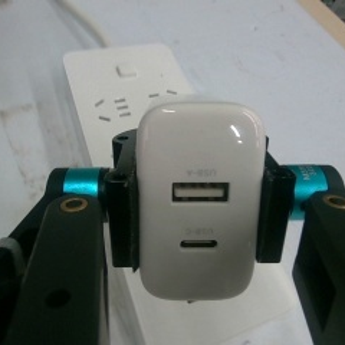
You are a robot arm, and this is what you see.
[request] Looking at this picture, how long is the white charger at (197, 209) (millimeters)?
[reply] 60 mm.
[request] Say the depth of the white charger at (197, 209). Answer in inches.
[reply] 3.6 in.
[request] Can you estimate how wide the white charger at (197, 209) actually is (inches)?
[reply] 1.4 in.
